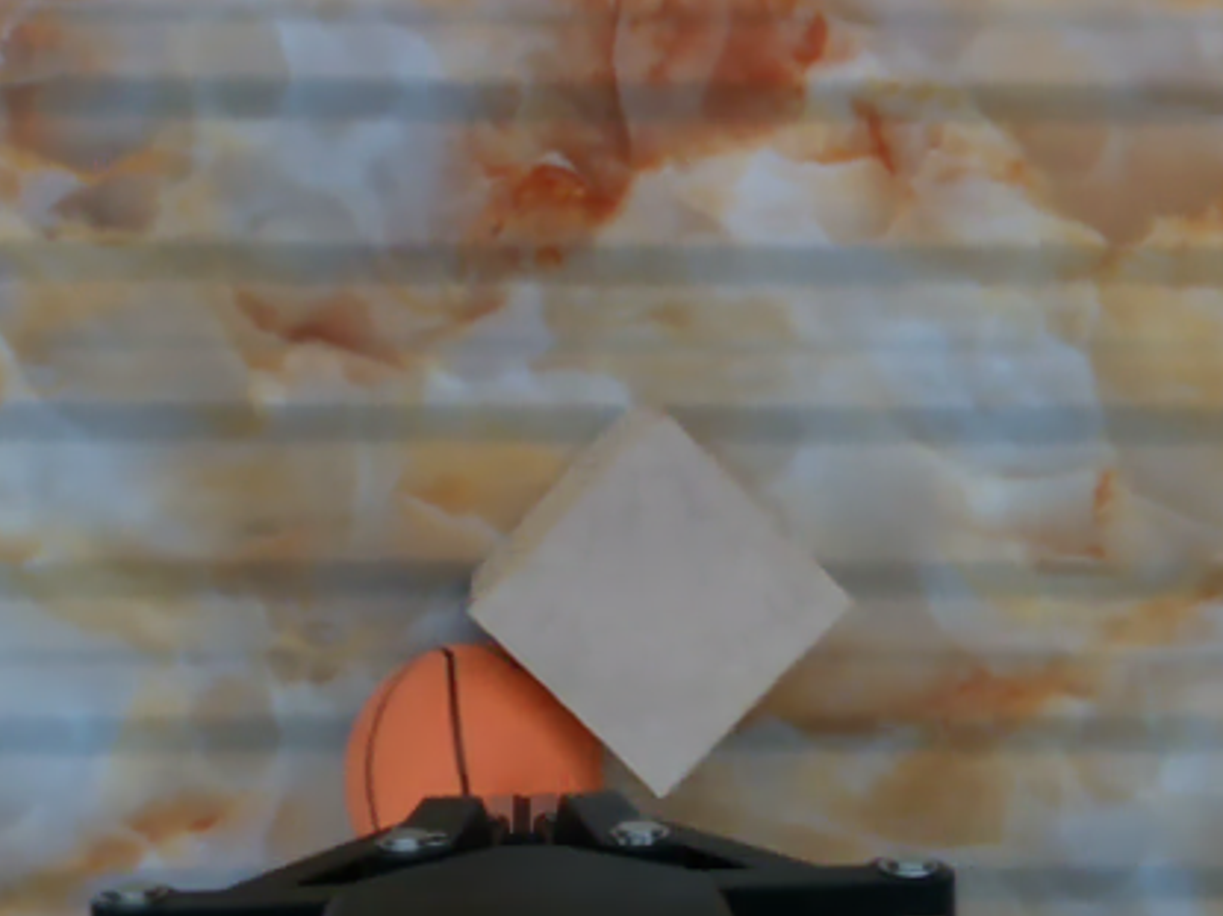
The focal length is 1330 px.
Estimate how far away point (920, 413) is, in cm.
33.8
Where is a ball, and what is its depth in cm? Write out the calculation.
Location: (467, 731)
Endpoints: (349, 750), (566, 709)
Apparent size = √((566 − 349)² + (750 − 709)²) = 221 px
Physical size ≈ 5.0 cm
Depth = focal length × physical size / apparent size = 1330 × 5.0 / 221 = 30.1 cm
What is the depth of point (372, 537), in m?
0.338
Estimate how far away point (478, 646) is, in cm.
30.9
